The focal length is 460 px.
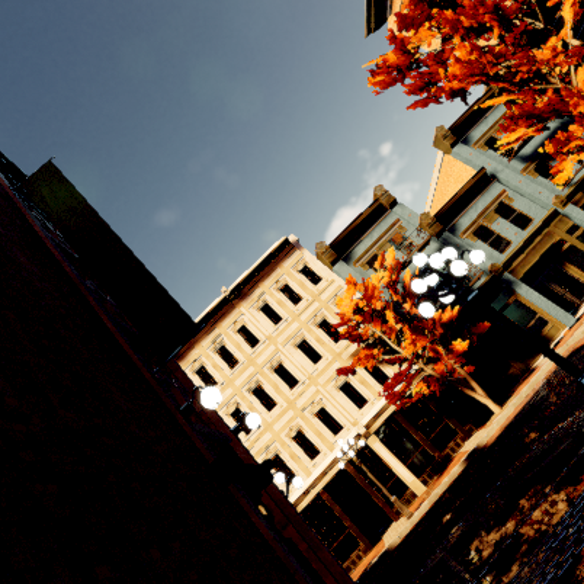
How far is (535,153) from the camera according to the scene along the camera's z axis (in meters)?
27.8

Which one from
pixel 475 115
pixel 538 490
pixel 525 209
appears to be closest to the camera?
pixel 538 490

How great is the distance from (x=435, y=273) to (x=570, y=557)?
404 centimetres

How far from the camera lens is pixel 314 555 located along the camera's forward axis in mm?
8406

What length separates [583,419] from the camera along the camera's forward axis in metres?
10.7

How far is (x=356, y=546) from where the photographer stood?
898 inches

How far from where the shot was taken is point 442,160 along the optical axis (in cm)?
2993

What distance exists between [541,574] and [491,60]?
1174 centimetres

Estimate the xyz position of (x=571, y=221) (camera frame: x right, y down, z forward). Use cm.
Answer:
(1421, -387, 2606)

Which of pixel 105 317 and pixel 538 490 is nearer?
pixel 105 317

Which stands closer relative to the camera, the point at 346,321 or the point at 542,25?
the point at 542,25

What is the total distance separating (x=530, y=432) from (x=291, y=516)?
27.8ft

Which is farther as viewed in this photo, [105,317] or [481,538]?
[481,538]

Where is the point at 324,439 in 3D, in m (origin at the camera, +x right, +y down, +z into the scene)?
(1.37, 6.97, 24.24)

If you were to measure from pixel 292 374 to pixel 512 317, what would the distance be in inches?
439

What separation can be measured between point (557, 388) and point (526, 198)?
48.0 ft

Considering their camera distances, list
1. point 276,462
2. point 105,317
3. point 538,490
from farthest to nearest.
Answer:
point 276,462
point 538,490
point 105,317

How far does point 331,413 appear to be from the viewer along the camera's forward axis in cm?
2476

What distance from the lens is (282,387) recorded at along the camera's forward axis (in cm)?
2548

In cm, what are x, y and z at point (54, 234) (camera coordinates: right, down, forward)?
(-563, -135, 1026)

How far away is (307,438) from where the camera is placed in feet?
80.5

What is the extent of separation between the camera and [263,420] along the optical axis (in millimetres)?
24831

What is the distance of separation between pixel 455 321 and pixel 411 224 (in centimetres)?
633
